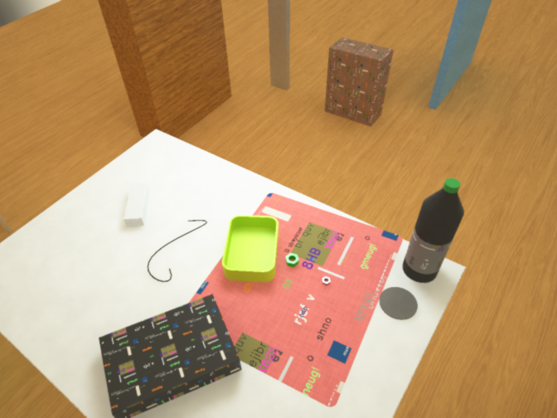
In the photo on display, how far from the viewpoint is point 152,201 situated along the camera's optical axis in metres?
1.342

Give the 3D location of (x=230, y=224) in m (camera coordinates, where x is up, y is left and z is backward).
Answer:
(-0.044, 0.137, -1.210)

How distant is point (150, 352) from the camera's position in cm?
94.2

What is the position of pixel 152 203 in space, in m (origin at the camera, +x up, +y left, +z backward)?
(0.017, 0.404, -1.337)

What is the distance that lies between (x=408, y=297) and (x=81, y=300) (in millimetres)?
844

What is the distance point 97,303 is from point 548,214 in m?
2.312

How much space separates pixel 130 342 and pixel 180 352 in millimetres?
122

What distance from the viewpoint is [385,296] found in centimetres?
109.5

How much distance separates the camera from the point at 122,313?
106.9 cm

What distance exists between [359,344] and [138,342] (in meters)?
0.511

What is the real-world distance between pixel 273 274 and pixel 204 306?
20.5 centimetres

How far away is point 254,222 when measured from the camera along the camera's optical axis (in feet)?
4.087

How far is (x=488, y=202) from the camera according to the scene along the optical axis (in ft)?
8.039

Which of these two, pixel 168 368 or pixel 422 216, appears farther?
pixel 422 216

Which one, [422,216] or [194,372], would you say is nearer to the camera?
[194,372]

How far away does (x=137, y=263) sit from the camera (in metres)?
1.177

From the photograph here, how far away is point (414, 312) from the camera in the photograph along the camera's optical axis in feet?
3.495

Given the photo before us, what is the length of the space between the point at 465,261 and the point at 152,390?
175.7cm

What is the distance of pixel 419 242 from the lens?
103.6 cm

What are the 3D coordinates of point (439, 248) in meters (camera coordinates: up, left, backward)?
(-0.091, -0.371, -1.022)
